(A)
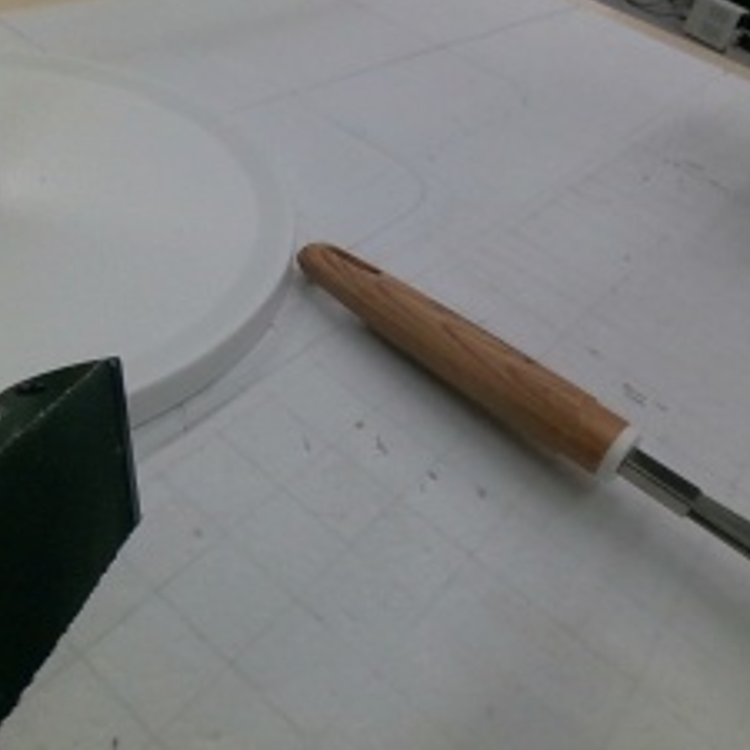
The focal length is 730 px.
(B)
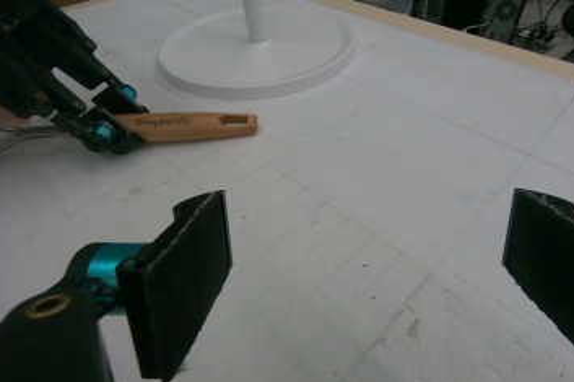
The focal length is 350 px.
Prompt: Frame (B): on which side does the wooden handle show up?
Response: left

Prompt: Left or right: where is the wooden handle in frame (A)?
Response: right

